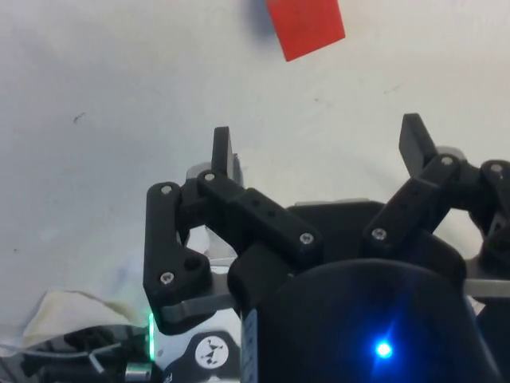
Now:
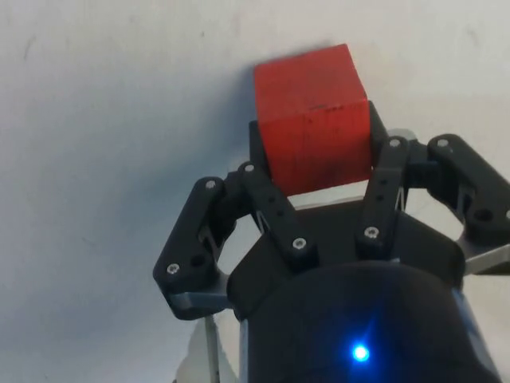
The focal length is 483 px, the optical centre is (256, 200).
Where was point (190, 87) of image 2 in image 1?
out of view
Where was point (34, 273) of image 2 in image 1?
[117, 115]
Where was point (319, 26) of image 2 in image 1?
out of view
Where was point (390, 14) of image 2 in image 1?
out of view
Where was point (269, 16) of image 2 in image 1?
out of view
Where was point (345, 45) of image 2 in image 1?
out of view
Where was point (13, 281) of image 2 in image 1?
[101, 120]
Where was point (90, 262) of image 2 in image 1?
[156, 109]
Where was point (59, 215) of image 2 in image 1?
[139, 68]
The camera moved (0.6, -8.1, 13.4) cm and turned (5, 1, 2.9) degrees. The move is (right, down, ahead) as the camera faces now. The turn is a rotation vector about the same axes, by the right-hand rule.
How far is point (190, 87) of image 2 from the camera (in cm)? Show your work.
In image 1: out of view, so can't triangulate
Depth by eye ≈ 25.5 cm
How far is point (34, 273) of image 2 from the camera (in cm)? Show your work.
In image 1: (117, 115)
Lens distortion: small
With the camera's turn undone = (117, 115) rotated by (-5, -1, -2.9) degrees = (106, 165)
Parallax in y = 165 − 273 = -108 px
Pixels from centre = 165 − 200 = -35 px
Depth = (focal length × move down − pixels from centre × move ahead) / parallax = (483 × (-8.1) − (-35) × 13.4) / (-108) = (-3912.3 − (-469)) / (-108) = -3443.3 / (-108) = 31.9 cm
